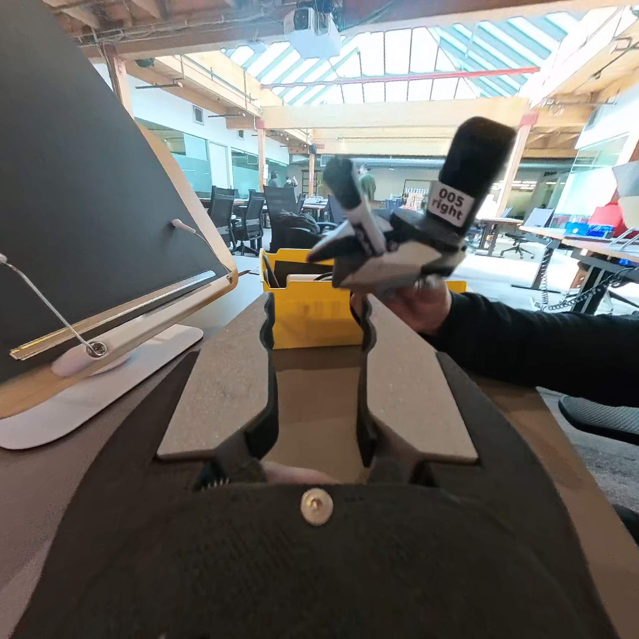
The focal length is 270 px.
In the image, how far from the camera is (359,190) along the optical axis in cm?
15.5

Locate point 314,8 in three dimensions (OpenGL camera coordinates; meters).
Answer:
(-0.055, 3.286, -2.835)

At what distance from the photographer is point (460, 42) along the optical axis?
4.39 meters

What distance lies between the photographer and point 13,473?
0.20 metres

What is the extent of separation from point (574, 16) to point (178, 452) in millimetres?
6624

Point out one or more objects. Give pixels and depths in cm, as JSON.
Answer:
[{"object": "yellow bin", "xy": [311, 319], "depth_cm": 35.6}, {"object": "wooden stand", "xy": [86, 172], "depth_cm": 24.6}, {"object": "brown table", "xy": [311, 397], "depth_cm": 28.9}]

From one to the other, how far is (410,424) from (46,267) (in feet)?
0.84

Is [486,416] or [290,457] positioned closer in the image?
[486,416]

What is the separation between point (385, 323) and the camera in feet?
0.35

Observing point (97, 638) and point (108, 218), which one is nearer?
point (97, 638)

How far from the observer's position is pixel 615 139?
438.9cm

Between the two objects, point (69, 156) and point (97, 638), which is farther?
point (69, 156)

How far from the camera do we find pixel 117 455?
0.06 metres

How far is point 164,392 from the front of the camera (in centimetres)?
7.7

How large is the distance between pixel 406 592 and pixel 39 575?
0.22 meters

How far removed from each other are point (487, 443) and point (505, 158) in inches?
8.79

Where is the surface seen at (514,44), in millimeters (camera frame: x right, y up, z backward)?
(3122, 4406, -4295)

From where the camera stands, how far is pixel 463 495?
5.5 cm
